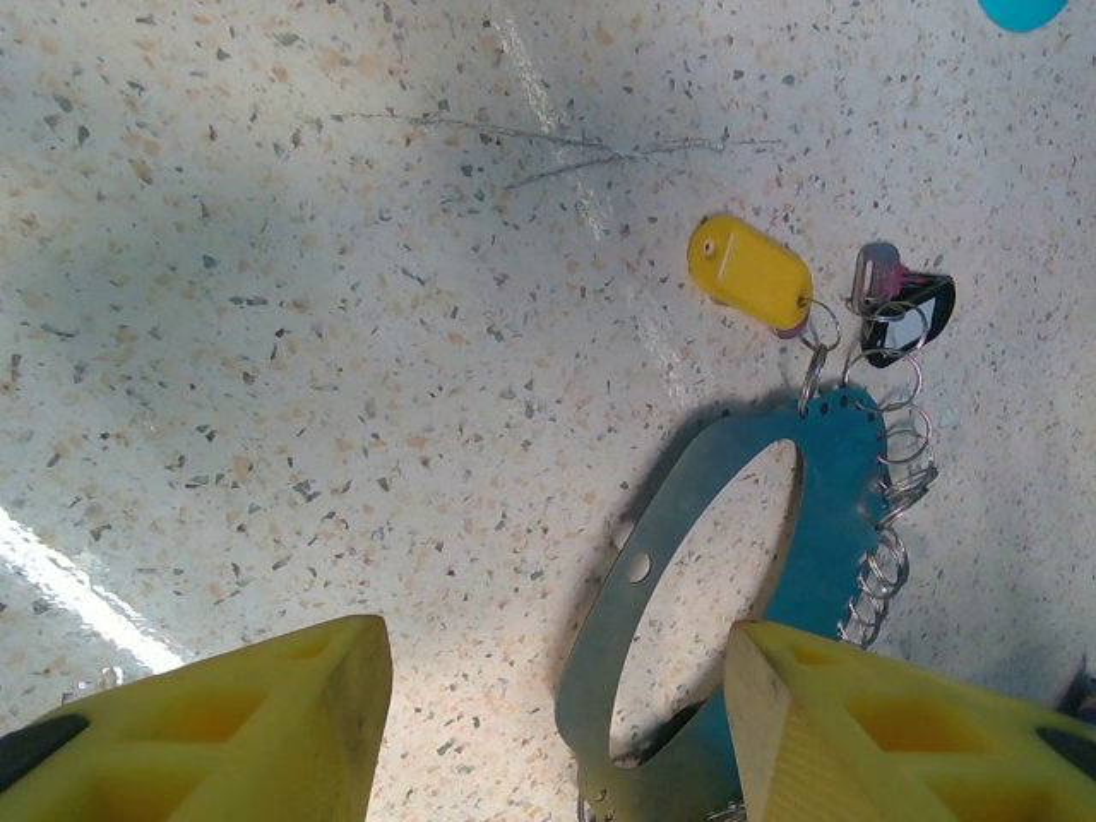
Prompt: How wide should I open the fingers to get around the yellow-tagged key at 737,264?
[A] 0.04 meters [B] 0.02 meters [C] 0.01 meters
Response: B

Prompt: Compute the depth of the metal plate at 690,780 in camera coordinates.
[A] 0.23 meters [B] 0.12 meters [C] 0.44 meters [D] 0.06 meters
Response: A

Prompt: Estimate depth: the yellow-tagged key at 737,264.
[A] 0.19 meters [B] 0.38 meters
Response: A

